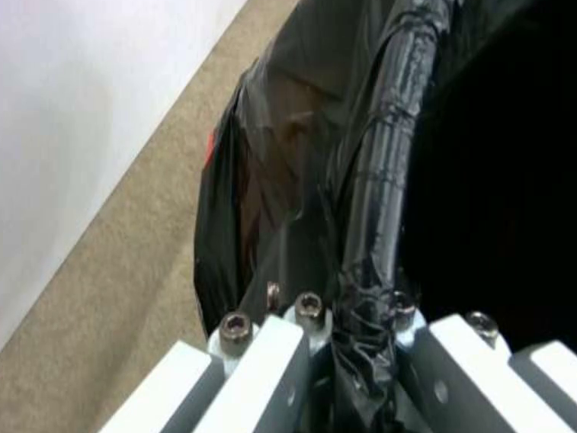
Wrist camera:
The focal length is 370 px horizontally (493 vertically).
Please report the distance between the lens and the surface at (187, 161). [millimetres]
596 millimetres

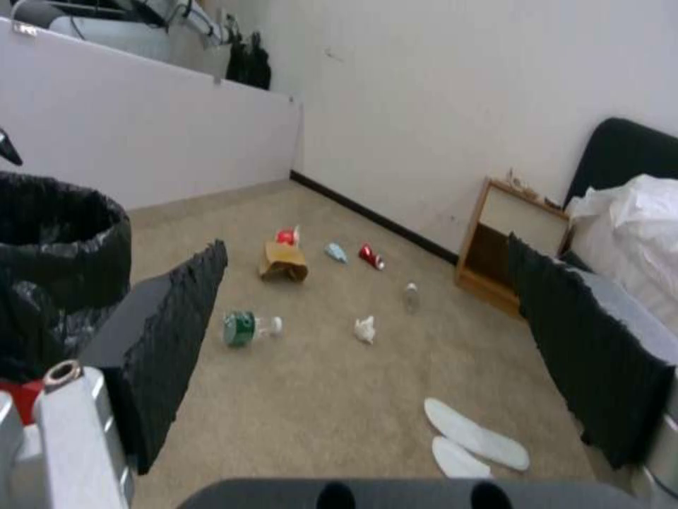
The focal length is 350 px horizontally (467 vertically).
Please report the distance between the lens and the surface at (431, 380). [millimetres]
1056 millimetres

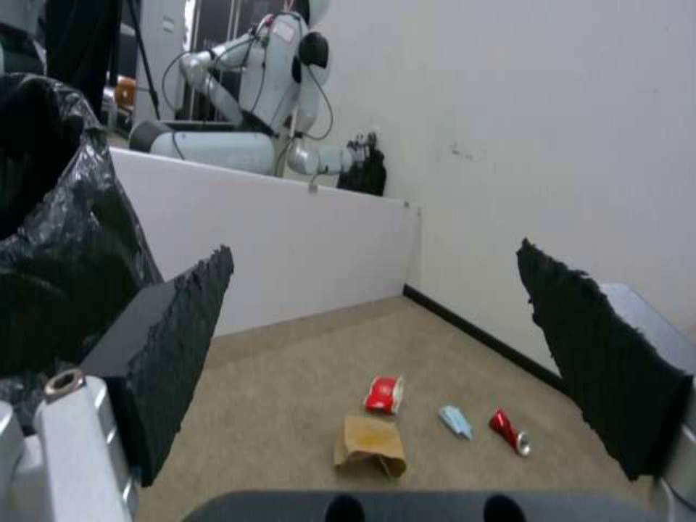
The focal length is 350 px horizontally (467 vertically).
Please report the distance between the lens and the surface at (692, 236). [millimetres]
1292 millimetres

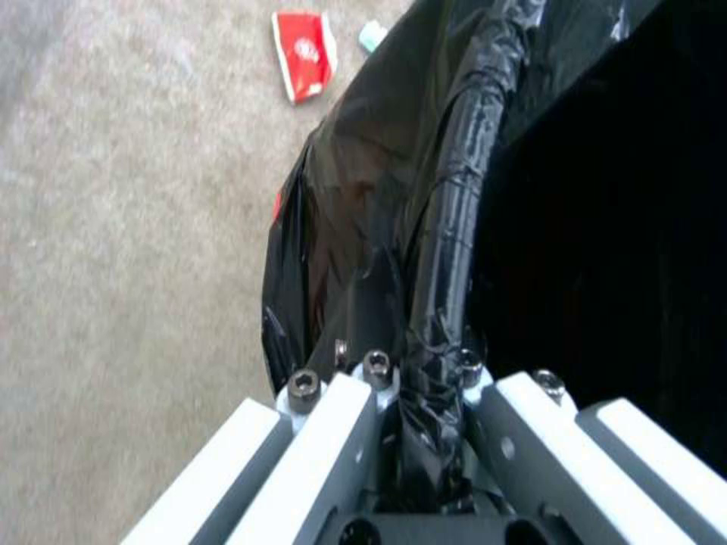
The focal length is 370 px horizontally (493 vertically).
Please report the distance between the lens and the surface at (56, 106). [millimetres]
466 millimetres

